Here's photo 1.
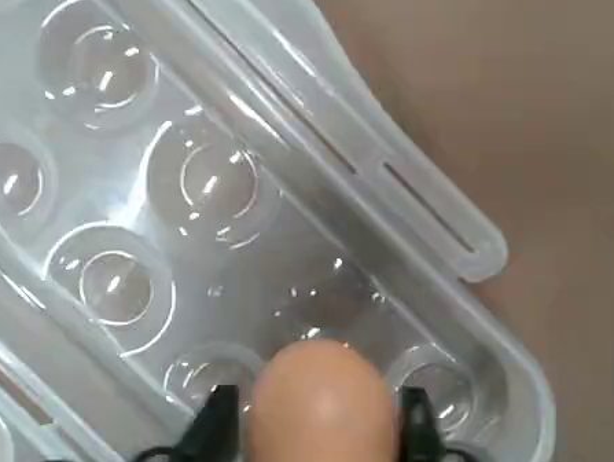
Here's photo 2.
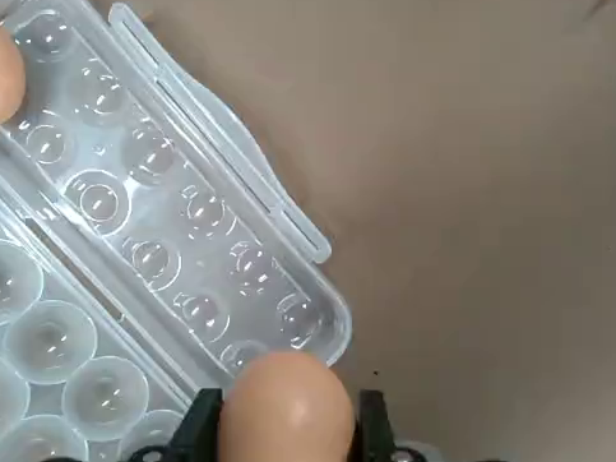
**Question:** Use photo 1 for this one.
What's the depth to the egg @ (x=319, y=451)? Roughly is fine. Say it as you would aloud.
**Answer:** Twelve centimetres

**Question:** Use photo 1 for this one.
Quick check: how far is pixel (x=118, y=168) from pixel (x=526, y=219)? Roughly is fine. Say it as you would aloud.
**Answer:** Thirteen centimetres

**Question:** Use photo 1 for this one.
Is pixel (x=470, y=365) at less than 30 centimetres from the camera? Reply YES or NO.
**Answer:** YES

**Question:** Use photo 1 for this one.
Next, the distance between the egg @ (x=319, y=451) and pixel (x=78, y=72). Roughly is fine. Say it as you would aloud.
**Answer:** Thirteen centimetres

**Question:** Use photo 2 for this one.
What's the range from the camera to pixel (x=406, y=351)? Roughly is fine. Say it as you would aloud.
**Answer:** Thirty-four centimetres

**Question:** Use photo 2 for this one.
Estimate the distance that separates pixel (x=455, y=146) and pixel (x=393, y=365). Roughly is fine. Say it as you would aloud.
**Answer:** Sixteen centimetres

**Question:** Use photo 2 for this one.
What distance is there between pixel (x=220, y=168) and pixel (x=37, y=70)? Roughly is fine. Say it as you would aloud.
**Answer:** Thirteen centimetres

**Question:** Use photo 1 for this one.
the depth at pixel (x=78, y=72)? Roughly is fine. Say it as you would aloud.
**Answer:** Seventeen centimetres

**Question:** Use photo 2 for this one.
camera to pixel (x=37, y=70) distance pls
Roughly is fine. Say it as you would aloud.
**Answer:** Thirty-one centimetres

